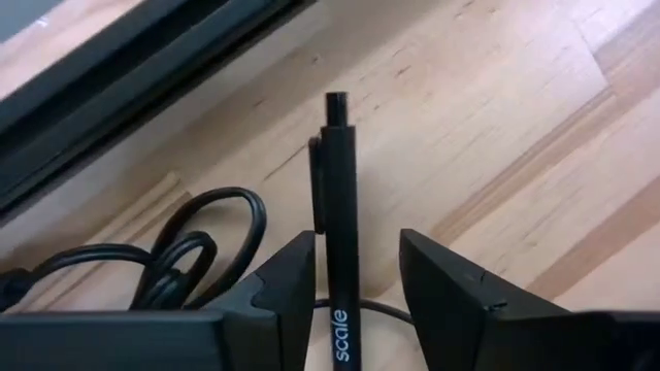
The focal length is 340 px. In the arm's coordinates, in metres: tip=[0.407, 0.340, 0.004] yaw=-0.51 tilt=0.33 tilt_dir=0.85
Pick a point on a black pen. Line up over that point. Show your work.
Black pen: pixel (331, 145)
Spot straight below the gripper: (363, 246)
Gap right in the image ≈ -0.011 m
Gap up in the image ≈ 0.032 m
Image right, in the arm's axes = (cos(yaw), sin(yaw)) = (cos(-0.51), sin(-0.51)) = (0.873, -0.488)
Image up, in the arm's axes = (-sin(yaw), cos(yaw)) = (0.488, 0.873)
Move = gap right * image right + gap up * image up = -0.011 * (0.873, -0.488) + 0.032 * (0.488, 0.873) = (0.006, 0.033) m
Goal = tip + move = (0.407, 0.340) + (0.006, 0.033) = (0.413, 0.373) m
Distance to move = sqrt(0.006^2 + 0.033^2) = 0.034 m
Lined up already (within 0.02 m)? 0.034 >= 0.02, so no
